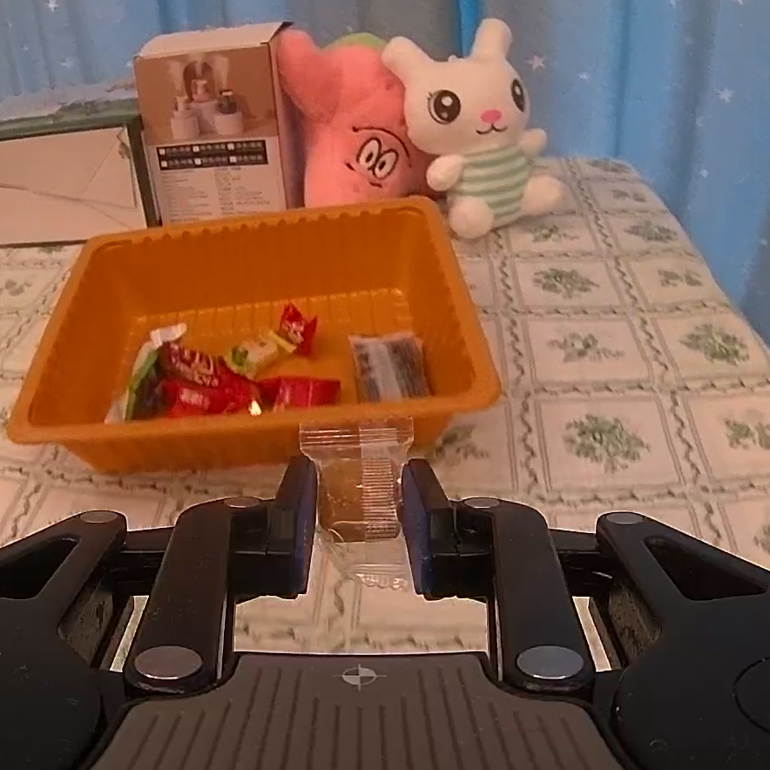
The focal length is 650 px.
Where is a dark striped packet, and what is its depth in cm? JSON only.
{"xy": [391, 366], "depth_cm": 40.7}
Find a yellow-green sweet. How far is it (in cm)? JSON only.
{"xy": [260, 353], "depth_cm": 44.2}
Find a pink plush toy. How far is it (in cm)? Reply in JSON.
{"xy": [352, 144], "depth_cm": 58.5}
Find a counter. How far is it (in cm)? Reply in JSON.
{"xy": [665, 379], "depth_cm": 40.8}
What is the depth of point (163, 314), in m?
0.51
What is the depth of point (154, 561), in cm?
8.4
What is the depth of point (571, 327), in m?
0.46
